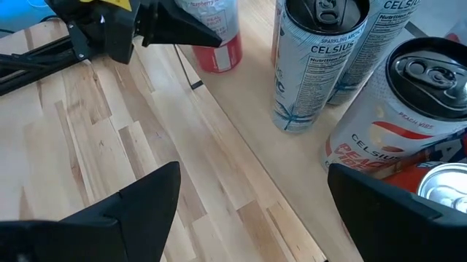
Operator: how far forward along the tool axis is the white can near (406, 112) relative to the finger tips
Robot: 2.6 centimeters
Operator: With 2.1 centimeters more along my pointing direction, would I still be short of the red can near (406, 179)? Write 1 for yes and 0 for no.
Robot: 1
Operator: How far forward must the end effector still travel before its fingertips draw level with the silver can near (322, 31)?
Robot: 6.3 centimeters
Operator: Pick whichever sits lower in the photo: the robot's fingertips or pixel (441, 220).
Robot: pixel (441, 220)
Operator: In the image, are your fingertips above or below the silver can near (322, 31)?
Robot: below
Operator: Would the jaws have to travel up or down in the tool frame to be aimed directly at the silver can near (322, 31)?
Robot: up
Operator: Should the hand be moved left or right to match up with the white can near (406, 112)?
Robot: right
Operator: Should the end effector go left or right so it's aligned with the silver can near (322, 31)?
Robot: right
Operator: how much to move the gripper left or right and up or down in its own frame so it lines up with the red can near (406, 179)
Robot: 9.7 centimeters to the right, 2.6 centimeters down
